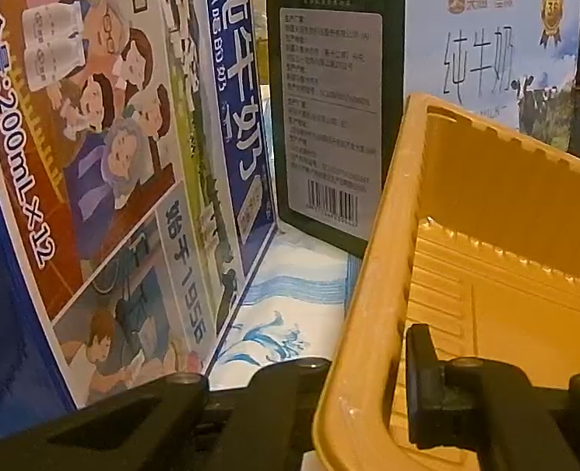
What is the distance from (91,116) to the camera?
200mm

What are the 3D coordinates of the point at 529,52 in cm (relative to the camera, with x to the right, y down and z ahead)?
(19.2, -14.9, 42.7)

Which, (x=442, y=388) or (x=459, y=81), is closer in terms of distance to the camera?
(x=442, y=388)

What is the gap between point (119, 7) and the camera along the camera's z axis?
21.2 cm

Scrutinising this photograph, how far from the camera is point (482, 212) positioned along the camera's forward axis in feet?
1.09

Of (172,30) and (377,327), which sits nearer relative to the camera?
(377,327)

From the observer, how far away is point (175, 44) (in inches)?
10.50

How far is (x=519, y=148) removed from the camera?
12.43 inches

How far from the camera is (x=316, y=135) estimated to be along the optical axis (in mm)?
407

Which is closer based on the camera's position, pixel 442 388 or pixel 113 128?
pixel 442 388

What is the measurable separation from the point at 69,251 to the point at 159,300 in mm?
75

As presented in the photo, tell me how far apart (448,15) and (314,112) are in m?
0.12

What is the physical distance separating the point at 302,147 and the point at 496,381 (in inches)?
13.46

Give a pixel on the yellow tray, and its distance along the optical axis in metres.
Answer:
(571,199), 0.320 metres

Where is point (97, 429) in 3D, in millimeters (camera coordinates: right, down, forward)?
(-30, 29, 81)

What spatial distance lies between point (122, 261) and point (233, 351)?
0.12 metres

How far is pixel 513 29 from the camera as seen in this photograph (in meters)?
0.40

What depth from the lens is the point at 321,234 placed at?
1.451 feet
